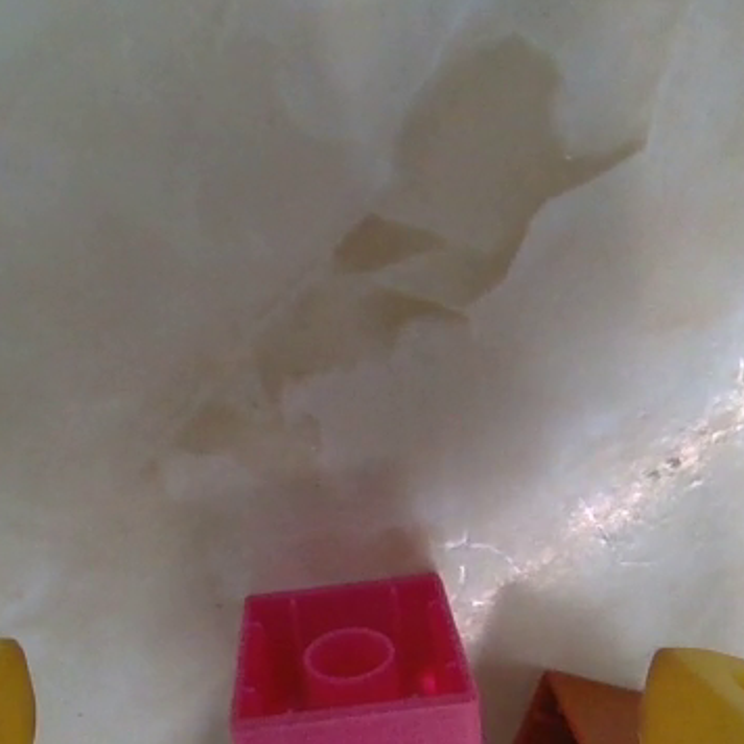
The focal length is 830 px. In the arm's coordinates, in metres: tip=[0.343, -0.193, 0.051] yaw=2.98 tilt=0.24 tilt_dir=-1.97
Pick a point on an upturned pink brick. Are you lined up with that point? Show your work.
Upturned pink brick: pixel (354, 705)
Spot straight below the gripper: (324, 551)
Gap right in the image ≈ 0.002 m
Gap up in the image ≈ -0.008 m
Image right, in the arm's axes = (cos(yaw), sin(yaw)) = (cos(2.98), sin(2.98)) = (-0.987, 0.161)
Image up, in the arm's axes = (-sin(yaw), cos(yaw)) = (-0.161, -0.987)
Move = gap right × image right + gap up × image up = 0.002 × (-0.987, 0.161) + (-0.008) × (-0.161, -0.987) = (-0.001, 0.008) m
Goal = tip + move = (0.343, -0.193) + (-0.001, 0.008) = (0.342, -0.185) m
Length of the move = √((-0.001)² + 0.008²) = 0.008 m
Lined up (within 0.02 m)? 0.008 < 0.02, so yes
